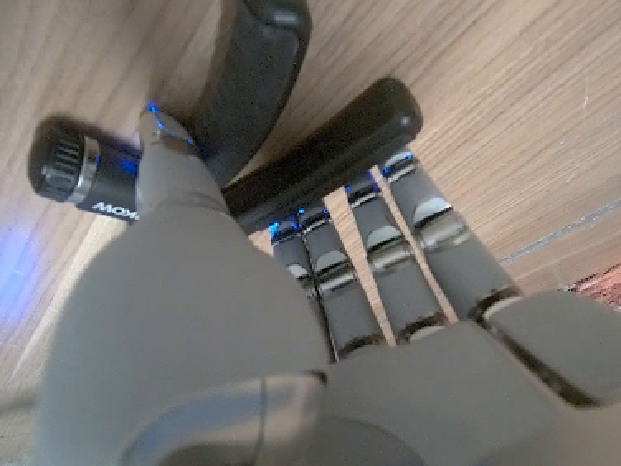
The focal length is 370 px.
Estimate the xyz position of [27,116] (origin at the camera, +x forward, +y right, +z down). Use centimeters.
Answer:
(10.4, -8.0, -3.0)

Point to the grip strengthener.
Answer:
(283, 101)

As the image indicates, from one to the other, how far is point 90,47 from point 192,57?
2.4 centimetres

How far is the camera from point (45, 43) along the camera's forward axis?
91 millimetres

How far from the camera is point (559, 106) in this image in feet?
0.499

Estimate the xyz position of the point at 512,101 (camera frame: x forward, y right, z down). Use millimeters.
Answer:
(144, 78, -46)

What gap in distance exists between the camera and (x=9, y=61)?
0.092 metres

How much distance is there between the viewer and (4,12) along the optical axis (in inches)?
3.31

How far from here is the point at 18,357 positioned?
219mm

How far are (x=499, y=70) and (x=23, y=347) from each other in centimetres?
27.0

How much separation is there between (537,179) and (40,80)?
21.1 cm

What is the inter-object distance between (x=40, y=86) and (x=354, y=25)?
86 millimetres

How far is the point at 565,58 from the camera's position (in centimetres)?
13.3

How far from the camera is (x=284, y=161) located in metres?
0.133

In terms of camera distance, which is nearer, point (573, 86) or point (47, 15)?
point (47, 15)

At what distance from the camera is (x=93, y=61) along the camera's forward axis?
97 millimetres

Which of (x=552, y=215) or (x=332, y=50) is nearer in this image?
(x=332, y=50)

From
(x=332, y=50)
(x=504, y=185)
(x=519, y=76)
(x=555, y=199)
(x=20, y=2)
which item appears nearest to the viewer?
(x=20, y=2)
